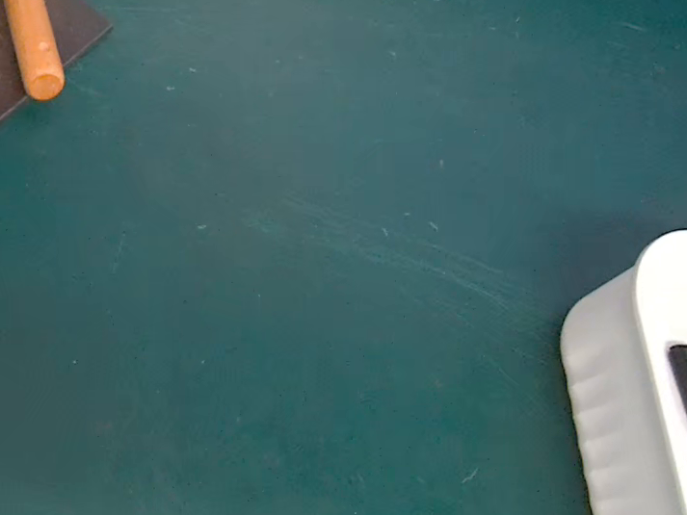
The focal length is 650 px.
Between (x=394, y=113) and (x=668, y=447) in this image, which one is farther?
(x=394, y=113)

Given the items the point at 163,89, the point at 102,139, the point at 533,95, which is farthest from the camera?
the point at 533,95

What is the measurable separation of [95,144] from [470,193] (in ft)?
0.765

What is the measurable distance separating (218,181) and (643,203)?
0.288m

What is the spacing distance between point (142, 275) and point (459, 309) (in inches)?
7.32

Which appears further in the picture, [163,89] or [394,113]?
[394,113]

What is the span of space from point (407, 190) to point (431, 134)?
4.6 cm

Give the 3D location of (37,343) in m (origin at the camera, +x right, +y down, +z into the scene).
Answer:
(-0.146, 0.039, 0.289)

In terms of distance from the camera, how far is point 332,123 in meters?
0.427

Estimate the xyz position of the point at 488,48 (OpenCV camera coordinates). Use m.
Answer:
(0.086, -0.130, 0.512)

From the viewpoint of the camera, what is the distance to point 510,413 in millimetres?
406

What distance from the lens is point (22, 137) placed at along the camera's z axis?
324 mm

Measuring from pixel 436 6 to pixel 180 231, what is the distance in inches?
10.10

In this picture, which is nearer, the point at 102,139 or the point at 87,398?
the point at 87,398

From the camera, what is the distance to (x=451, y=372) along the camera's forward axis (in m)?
0.399

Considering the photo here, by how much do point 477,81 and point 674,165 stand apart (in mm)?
145

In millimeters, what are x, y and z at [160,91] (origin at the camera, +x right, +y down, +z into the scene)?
(-106, -92, 377)

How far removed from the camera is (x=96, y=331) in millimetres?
306

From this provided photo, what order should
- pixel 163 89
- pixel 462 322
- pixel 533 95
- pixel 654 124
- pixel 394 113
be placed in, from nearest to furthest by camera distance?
pixel 163 89, pixel 462 322, pixel 394 113, pixel 533 95, pixel 654 124

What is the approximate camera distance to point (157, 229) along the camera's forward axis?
343mm

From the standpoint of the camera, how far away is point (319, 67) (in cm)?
43.8

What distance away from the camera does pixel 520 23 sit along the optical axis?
0.535 metres

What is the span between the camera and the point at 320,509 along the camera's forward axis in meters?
0.332
